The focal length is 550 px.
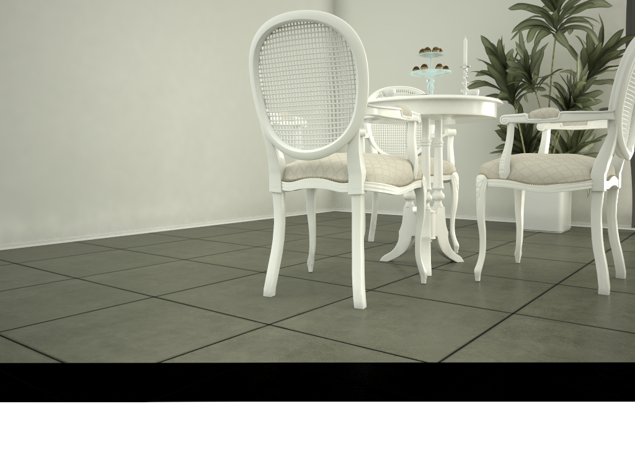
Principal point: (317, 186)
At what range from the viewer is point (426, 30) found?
5.37m

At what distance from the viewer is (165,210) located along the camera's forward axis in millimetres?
4329

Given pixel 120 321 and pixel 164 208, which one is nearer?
pixel 120 321

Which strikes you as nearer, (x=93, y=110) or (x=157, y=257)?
(x=157, y=257)

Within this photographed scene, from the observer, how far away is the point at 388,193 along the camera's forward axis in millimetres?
2059

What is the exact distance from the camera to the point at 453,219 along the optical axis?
126 inches

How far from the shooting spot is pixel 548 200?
13.7ft

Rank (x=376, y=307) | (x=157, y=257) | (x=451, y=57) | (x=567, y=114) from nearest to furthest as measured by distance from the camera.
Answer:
(x=376, y=307) < (x=567, y=114) < (x=157, y=257) < (x=451, y=57)

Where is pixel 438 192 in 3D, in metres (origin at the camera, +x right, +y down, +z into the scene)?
(0.62, 0.03, 2.82)

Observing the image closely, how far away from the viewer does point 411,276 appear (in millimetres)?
2540

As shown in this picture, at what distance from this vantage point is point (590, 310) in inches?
76.7

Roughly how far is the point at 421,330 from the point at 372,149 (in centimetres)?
208

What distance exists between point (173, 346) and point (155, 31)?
3.22m

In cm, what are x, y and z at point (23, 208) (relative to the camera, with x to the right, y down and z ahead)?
(-186, 14, 347)

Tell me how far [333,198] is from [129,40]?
2863mm

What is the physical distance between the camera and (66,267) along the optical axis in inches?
109

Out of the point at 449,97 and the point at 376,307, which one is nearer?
the point at 376,307

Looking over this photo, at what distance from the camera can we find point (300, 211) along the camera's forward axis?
5.66 meters

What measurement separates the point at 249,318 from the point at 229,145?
3.14 m

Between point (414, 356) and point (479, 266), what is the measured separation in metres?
1.05

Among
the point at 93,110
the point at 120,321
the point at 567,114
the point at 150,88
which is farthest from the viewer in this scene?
the point at 150,88

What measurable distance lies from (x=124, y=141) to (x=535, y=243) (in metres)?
2.97

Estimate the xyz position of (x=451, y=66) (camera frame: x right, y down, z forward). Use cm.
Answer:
(128, -115, 522)
